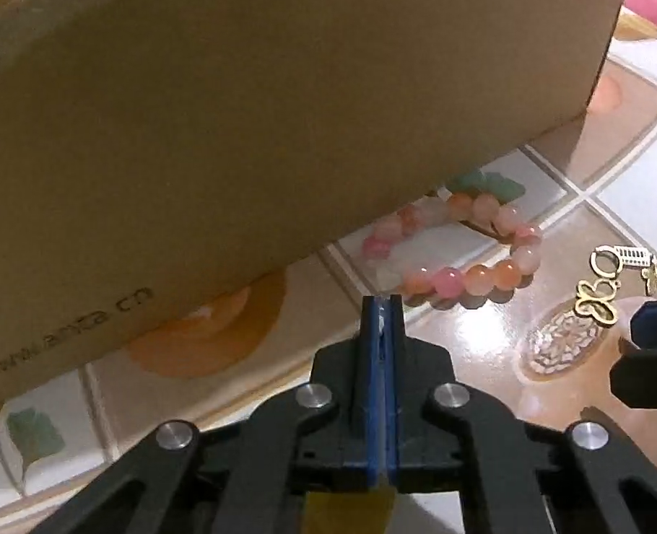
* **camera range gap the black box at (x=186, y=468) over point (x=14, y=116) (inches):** Black box not found
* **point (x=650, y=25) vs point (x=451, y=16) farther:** point (x=650, y=25)
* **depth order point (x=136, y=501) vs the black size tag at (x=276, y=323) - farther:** No black size tag visible
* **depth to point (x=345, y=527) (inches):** 4.1
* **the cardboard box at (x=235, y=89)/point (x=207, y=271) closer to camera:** cardboard box at (x=235, y=89)
